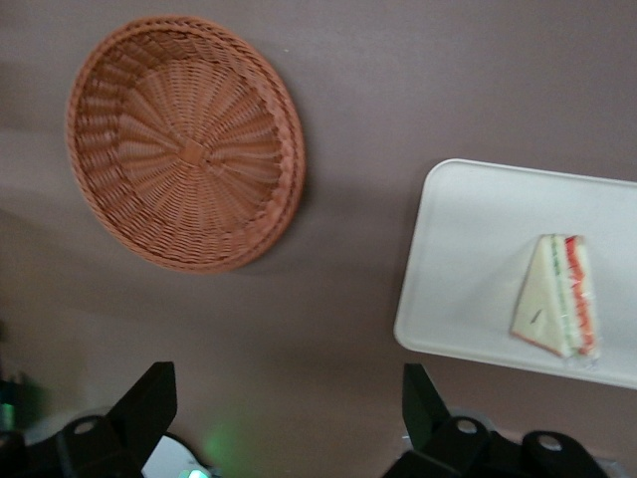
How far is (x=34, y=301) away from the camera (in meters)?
0.616

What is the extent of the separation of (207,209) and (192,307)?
161mm

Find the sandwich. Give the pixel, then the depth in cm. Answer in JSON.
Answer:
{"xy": [559, 296], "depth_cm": 43.7}

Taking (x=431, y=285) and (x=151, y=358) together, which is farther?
(x=151, y=358)

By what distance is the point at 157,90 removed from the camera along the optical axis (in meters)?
0.470

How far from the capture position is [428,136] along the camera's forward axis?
0.456m

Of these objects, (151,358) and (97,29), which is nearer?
(97,29)

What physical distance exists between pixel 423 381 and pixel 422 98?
15.33 inches

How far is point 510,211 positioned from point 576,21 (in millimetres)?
207

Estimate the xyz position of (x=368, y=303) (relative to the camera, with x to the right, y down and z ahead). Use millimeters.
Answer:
(66, 82, 536)

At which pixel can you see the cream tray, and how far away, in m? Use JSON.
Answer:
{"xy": [467, 260], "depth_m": 0.496}

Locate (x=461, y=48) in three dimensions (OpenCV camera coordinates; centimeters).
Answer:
(15.4, -21.5, 42.1)

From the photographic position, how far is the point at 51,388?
67.2 cm

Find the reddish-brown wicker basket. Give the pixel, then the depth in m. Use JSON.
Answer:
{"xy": [183, 139], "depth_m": 0.484}

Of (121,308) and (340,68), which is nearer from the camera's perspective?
(340,68)

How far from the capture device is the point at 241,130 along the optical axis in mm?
469

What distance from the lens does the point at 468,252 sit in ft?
1.615

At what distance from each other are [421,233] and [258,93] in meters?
0.262

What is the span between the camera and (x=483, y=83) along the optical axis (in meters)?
0.429

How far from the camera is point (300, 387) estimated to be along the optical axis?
1.964 feet
